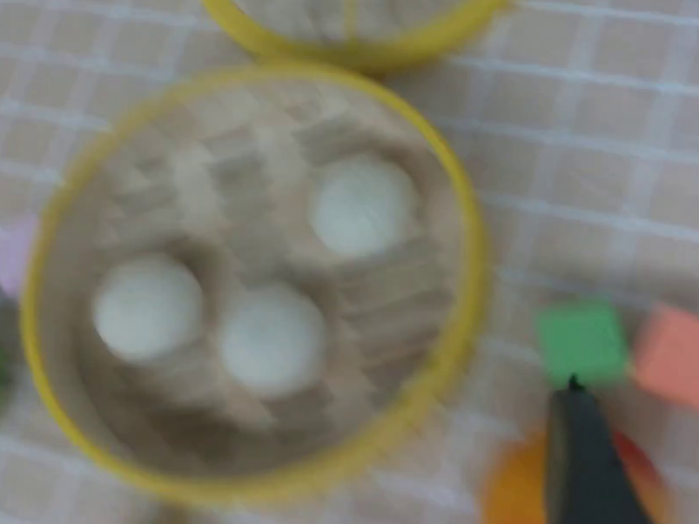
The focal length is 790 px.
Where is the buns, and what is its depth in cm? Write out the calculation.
Position in the image: (361, 204)
Opposite edges: (312, 205), (416, 205)
Span in pixels = 416 − 312 = 104 px
Real span ≈ 5.2 cm
Depth = focal length × real span / span in pixels = 790 × 5.2 / 104 = 39.5 cm
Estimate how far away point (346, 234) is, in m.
0.369
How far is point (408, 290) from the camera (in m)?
0.374
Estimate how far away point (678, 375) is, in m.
0.333
